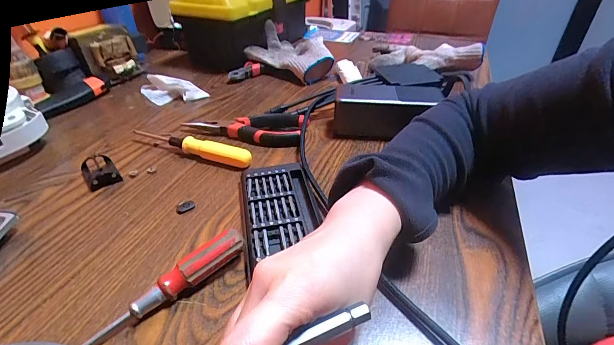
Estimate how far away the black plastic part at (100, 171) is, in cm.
34.4
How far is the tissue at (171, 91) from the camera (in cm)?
51.7
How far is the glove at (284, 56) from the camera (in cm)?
60.8
